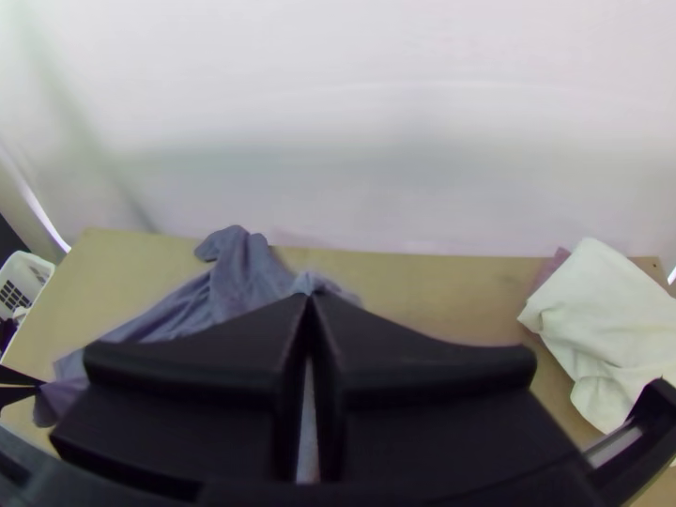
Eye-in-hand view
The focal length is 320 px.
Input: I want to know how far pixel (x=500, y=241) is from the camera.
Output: approximately 50.1 cm
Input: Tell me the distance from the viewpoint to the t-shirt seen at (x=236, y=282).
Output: approximately 43.2 cm
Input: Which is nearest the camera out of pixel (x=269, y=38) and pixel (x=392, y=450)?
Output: pixel (x=392, y=450)
